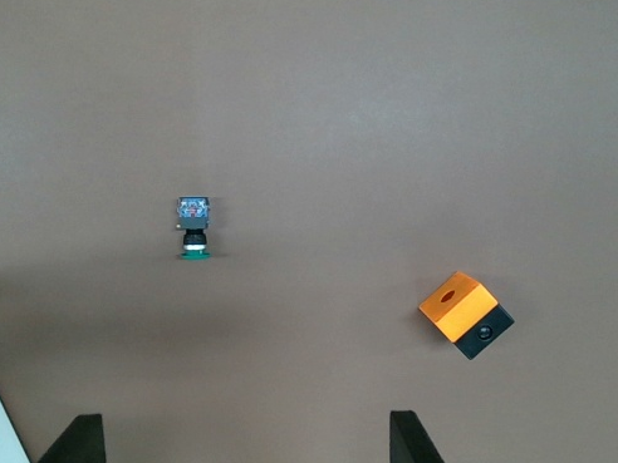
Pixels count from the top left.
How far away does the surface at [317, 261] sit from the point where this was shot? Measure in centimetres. Looks like 63.7 centimetres.
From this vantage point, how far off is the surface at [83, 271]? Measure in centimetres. Around 62.1 centimetres.
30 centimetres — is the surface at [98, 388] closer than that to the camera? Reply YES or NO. NO.
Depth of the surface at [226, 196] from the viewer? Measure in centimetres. It's 62.0 centimetres away.
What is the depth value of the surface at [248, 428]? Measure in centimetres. Approximately 66.3 centimetres.
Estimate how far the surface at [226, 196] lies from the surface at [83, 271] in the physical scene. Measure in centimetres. roughly 21.5 centimetres
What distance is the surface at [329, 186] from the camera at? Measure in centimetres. I'd say 62.6 centimetres.
